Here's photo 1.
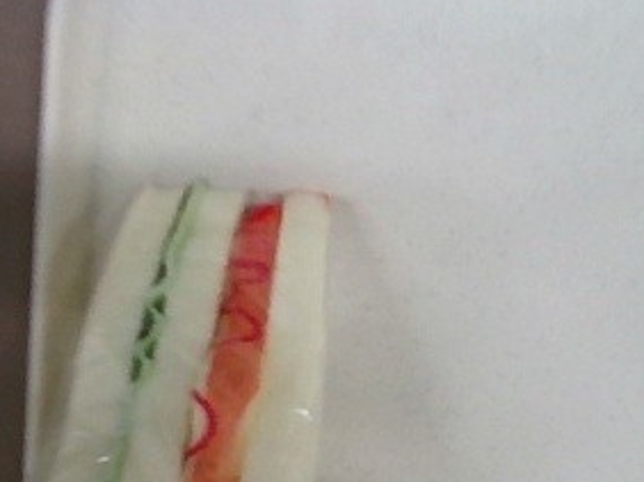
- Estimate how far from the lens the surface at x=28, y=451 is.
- Roughly 22.4 centimetres from the viewpoint.
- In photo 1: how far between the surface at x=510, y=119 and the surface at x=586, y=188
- It's about 2.4 centimetres.
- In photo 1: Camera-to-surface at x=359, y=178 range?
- Somewhere near 21.6 centimetres.
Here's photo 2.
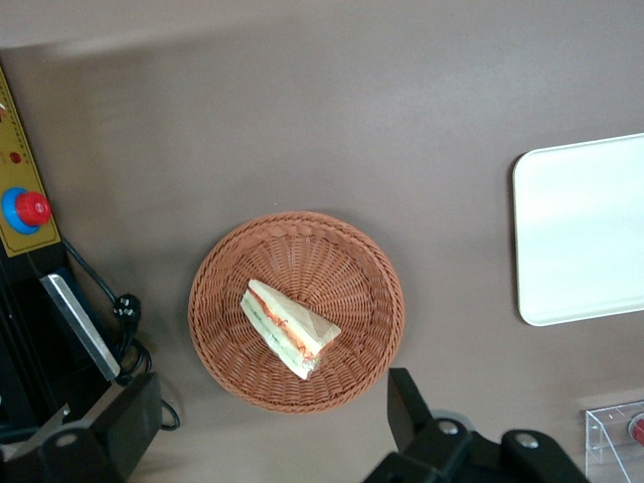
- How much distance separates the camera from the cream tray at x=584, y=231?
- It's 56.9 centimetres away.
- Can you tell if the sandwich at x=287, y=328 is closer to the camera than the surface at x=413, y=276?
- Yes
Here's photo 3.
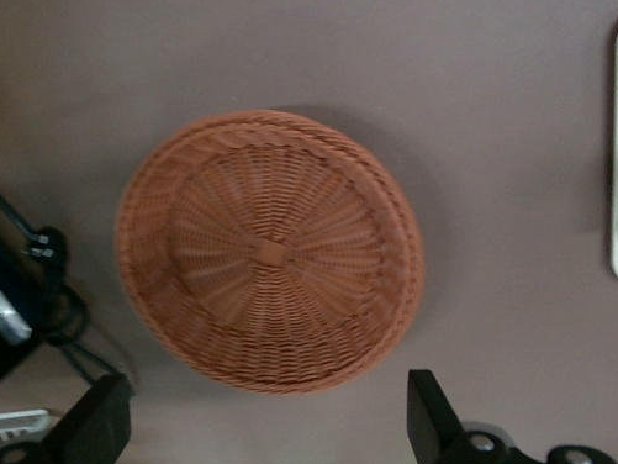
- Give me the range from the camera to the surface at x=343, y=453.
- Depth: 60.2 centimetres.
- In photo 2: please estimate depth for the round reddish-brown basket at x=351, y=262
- 55.6 centimetres from the camera.
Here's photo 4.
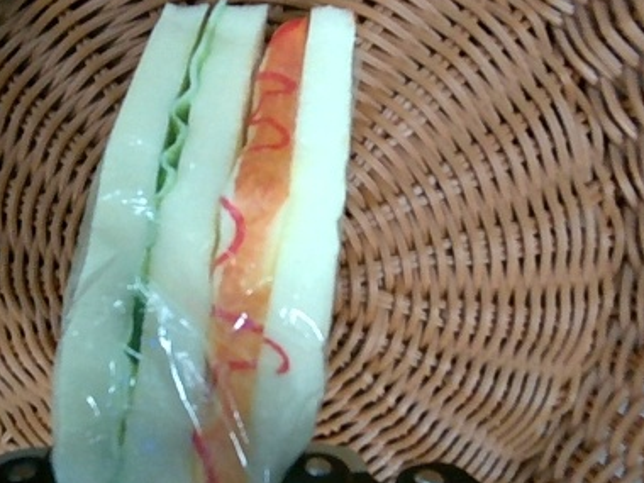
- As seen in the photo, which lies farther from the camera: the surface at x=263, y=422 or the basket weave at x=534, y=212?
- Farther: the basket weave at x=534, y=212
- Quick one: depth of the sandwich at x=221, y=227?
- Somewhere near 12.4 centimetres.
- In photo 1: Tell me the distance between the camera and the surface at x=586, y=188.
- 21.7 centimetres.
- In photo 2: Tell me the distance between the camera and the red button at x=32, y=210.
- 47.0 centimetres from the camera.
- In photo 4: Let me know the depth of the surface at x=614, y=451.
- It's 19.9 centimetres away.
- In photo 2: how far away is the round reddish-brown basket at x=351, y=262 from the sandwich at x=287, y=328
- roughly 13.5 centimetres
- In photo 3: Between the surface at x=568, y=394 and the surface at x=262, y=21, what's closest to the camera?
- Should be the surface at x=262, y=21.
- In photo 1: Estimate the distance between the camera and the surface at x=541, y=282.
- Close to 22.1 centimetres.
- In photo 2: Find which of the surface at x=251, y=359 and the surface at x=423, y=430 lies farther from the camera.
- The surface at x=251, y=359 is the farther one.
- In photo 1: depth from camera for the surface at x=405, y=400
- The surface at x=405, y=400 sits about 22.5 centimetres away.
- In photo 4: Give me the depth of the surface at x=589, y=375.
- Around 20.9 centimetres.
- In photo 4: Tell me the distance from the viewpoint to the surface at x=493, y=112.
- Approximately 18.4 centimetres.
